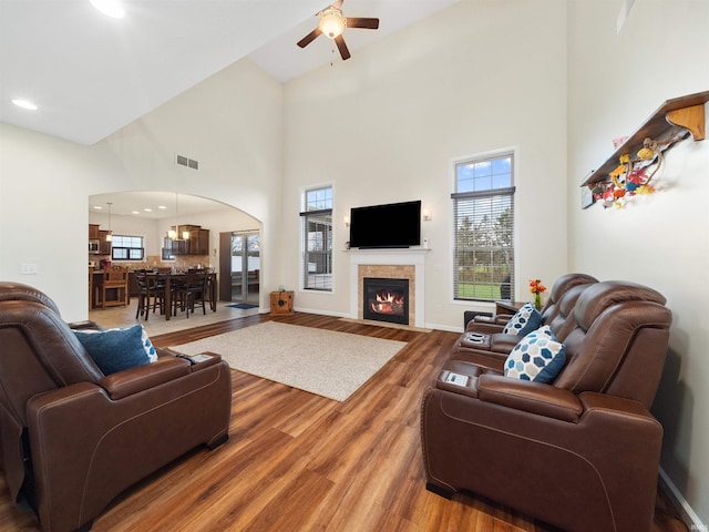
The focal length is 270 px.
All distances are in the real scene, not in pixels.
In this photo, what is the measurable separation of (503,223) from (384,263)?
2168mm

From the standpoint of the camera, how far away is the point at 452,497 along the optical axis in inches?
57.2

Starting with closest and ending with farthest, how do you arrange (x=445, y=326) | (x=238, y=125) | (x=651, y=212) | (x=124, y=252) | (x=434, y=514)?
(x=434, y=514)
(x=651, y=212)
(x=445, y=326)
(x=238, y=125)
(x=124, y=252)

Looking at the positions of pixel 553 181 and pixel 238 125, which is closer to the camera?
pixel 553 181

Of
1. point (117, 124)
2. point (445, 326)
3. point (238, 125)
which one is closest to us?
point (117, 124)

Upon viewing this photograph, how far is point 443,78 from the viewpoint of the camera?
4.96 m

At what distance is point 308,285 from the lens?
6633 millimetres

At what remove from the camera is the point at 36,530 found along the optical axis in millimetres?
1252

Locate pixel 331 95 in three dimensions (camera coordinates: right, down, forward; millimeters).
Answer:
(-515, -3859, 6172)

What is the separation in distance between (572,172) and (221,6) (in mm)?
4413

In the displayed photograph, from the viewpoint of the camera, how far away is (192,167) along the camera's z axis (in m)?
5.09

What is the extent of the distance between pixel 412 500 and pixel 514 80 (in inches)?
222

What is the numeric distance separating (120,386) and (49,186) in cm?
397

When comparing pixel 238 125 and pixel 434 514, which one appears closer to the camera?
pixel 434 514

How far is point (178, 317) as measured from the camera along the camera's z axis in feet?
19.5

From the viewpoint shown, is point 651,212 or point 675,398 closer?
point 675,398

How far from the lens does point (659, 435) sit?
103 centimetres

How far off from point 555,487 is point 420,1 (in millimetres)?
6748

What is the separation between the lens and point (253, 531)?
126cm

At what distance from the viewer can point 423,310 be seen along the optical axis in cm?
504

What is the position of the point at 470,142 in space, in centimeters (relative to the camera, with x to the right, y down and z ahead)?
(201, -214, 471)

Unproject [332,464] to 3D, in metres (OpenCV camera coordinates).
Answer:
(-0.13, 1.23, 1.69)

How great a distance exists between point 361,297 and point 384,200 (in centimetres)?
205
